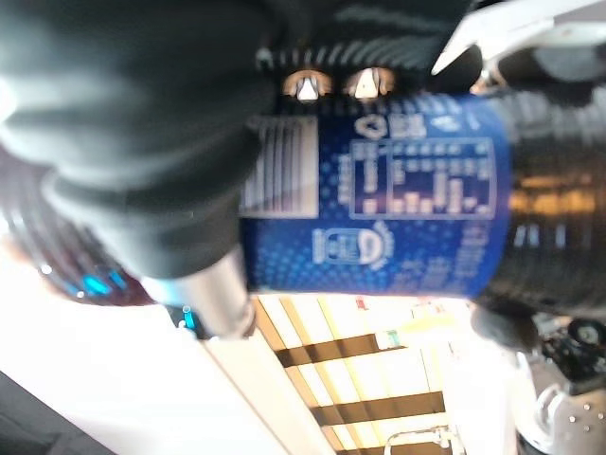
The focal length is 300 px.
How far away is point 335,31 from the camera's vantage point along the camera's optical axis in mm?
72

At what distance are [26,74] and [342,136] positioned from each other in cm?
6.3

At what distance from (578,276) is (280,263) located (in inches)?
3.52

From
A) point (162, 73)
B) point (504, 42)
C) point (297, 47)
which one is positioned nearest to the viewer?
point (162, 73)

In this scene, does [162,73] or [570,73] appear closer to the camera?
[162,73]

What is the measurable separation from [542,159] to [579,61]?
0.027 m

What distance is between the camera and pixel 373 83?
0.093 metres

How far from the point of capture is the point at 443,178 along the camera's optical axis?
84 mm

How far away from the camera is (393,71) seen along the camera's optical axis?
0.088 meters

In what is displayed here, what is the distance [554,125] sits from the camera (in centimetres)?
8.3

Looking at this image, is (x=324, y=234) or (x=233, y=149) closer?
(x=233, y=149)

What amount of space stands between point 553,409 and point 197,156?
12.62 inches

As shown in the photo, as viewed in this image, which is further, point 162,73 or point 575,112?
point 575,112

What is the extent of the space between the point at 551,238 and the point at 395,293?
0.046 m

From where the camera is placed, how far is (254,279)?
3.48 inches

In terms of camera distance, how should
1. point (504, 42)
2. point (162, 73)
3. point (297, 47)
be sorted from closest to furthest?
1. point (162, 73)
2. point (297, 47)
3. point (504, 42)

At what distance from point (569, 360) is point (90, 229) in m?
0.297

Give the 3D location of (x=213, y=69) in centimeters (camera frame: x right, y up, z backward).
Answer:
(-1.3, 3.1, -5.3)

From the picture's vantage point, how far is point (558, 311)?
0.100 metres

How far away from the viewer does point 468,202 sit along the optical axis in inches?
3.36

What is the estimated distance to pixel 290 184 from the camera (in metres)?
0.077

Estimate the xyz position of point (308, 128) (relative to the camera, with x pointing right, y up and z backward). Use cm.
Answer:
(0.5, 3.0, -7.8)

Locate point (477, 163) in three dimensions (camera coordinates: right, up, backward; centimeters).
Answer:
(5.3, 2.2, -8.4)
